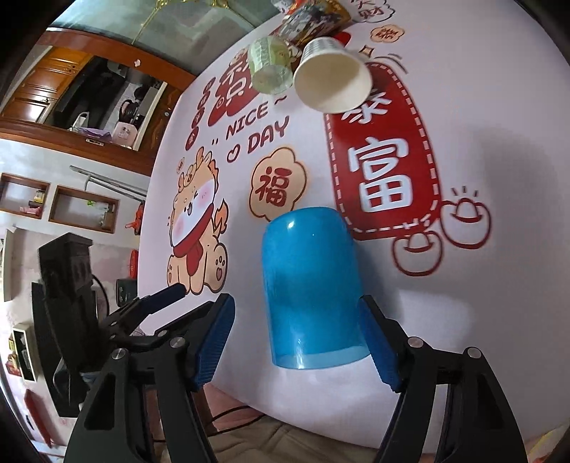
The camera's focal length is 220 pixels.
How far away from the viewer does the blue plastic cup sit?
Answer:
0.123 m
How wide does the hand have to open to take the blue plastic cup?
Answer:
0.063 m
